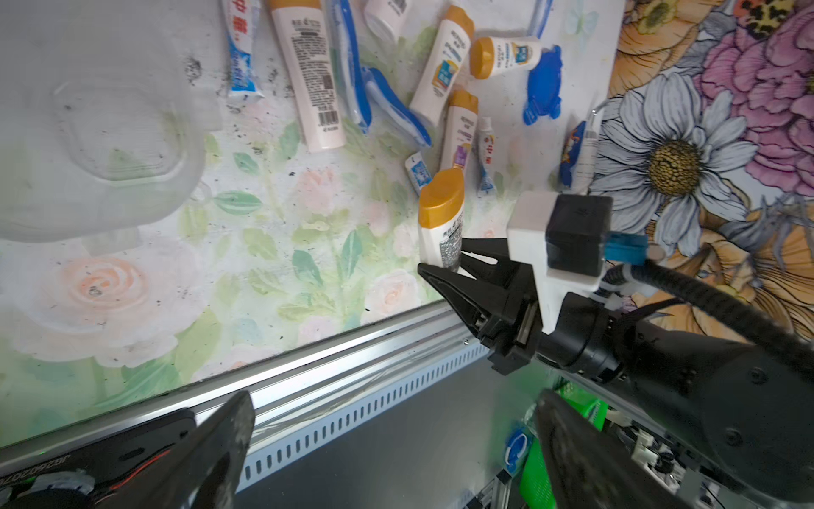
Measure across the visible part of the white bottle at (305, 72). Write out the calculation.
True span ≈ 3.6 cm
Endpoints: (289, 77), (331, 66)
Span in pixels = sqrt((331 - 289)^2 + (77 - 66)^2) = 43 px
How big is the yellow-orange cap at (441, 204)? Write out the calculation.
True span ≈ 3.5 cm
Endpoints: (441, 171), (441, 225)
Span in pixels = 225 - 171 = 54 px
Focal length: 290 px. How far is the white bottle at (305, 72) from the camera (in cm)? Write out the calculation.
Depth = focal length * true span / span in pixels = 290 * 3.6 / 43 = 24.3 cm
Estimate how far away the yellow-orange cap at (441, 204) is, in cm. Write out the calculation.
Depth = focal length * true span / span in pixels = 290 * 3.5 / 54 = 18.8 cm
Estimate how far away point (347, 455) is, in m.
0.39
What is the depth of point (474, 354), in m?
0.52
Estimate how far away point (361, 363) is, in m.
0.37
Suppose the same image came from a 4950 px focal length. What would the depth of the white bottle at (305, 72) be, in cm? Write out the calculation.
Depth = focal length * true span / span in pixels = 4950 * 3.6 / 43 = 414.4 cm
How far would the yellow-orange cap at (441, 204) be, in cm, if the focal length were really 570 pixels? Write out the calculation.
Depth = focal length * true span / span in pixels = 570 * 3.5 / 54 = 36.9 cm
